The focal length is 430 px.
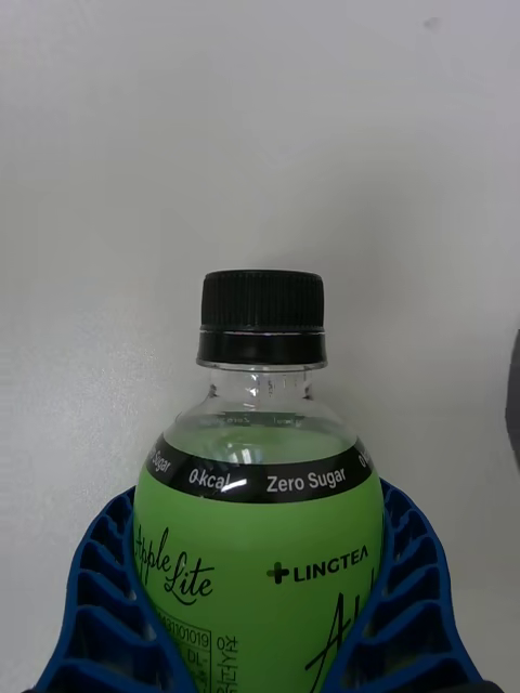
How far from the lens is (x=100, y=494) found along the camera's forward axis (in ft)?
0.508

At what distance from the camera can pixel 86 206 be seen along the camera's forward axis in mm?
151

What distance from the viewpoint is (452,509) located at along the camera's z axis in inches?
6.82

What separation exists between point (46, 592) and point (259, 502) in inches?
4.59

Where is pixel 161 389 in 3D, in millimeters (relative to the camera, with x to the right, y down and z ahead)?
(-35, 15, 156)

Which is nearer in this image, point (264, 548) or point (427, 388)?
point (264, 548)

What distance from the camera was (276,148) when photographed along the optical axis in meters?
0.158

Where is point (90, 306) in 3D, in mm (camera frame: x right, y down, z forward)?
(-60, -15, 152)

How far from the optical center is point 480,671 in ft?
0.583

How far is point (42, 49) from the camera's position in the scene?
0.481 feet

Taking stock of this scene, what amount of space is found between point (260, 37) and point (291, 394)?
0.449ft

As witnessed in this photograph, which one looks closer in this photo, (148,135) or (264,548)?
(264,548)

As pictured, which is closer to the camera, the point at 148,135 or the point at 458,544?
the point at 148,135

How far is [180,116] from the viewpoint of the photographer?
6.05 inches

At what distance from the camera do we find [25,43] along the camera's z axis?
0.479ft

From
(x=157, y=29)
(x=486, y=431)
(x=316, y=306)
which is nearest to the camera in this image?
(x=316, y=306)

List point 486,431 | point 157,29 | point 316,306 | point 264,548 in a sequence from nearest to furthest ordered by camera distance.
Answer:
1. point 264,548
2. point 316,306
3. point 157,29
4. point 486,431

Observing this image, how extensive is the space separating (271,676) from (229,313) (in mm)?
78

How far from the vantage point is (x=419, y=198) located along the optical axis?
16.7cm

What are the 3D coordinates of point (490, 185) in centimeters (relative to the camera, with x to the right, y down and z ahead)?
(9.4, -6.5, 17.0)

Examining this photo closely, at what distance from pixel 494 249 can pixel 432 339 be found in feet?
0.148

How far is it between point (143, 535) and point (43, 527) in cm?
7.9
